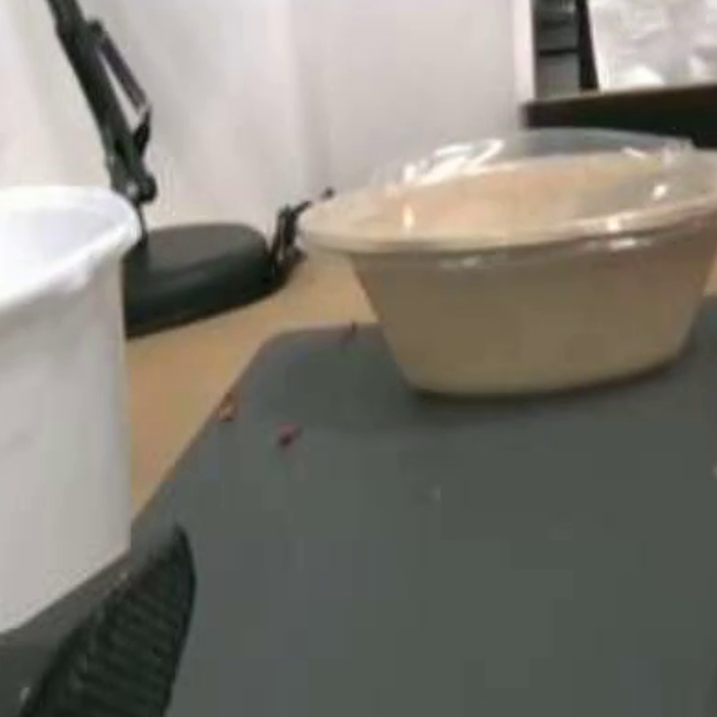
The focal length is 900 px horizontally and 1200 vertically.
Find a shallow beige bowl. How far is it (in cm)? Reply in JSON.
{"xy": [540, 271], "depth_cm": 34.7}
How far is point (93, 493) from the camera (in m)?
0.254
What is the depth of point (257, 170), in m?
0.721
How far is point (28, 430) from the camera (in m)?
0.222
